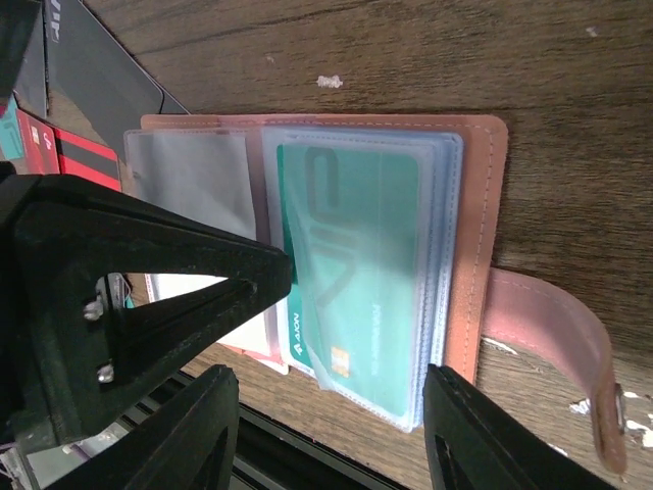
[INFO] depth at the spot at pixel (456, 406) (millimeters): 75
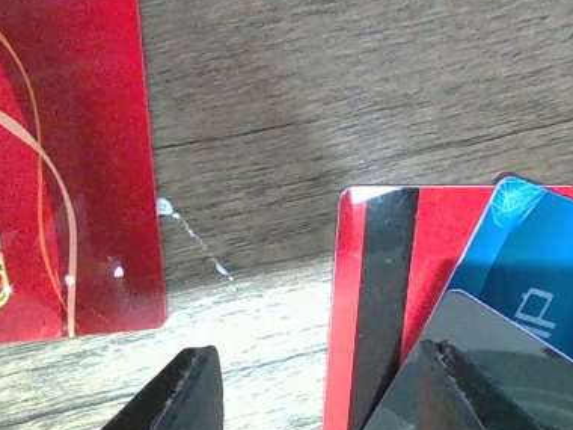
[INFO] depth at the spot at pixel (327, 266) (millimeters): 126
